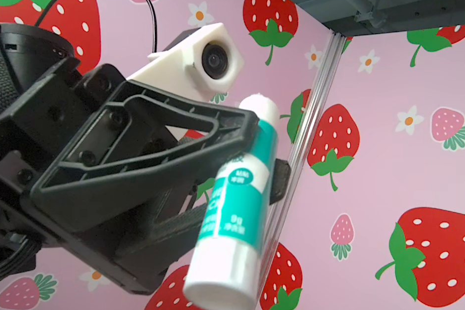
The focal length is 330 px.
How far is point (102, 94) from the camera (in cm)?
16.5
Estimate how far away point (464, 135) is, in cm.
64.0
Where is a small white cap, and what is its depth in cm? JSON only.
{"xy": [223, 280], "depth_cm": 8.5}
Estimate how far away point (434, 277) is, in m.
0.60
